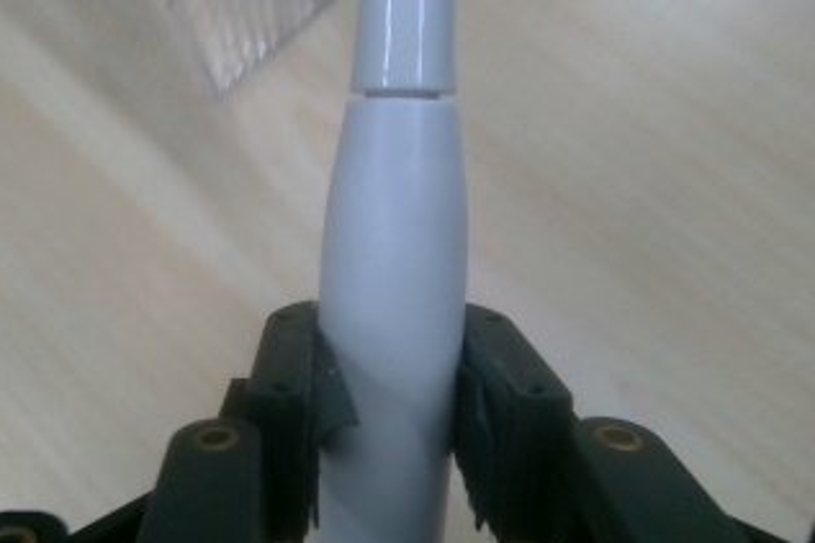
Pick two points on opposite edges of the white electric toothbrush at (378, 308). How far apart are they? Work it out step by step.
True span ≈ 2.2 cm
Edge pixels: (319, 306), (460, 311)
Span in pixels = √((460 − 319)² + (311 − 306)²) = 141 px
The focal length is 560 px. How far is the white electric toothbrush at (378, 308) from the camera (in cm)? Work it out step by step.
Distance from the camera = focal length × true span ÷ span in pixels = 560 × 2.2 ÷ 141 = 8.7 cm
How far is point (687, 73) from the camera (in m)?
0.193
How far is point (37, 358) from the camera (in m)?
0.191
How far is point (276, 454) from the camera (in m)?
0.074
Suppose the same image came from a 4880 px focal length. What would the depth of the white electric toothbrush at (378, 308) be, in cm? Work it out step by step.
Distance from the camera = focal length × true span ÷ span in pixels = 4880 × 2.2 ÷ 141 = 76.1 cm
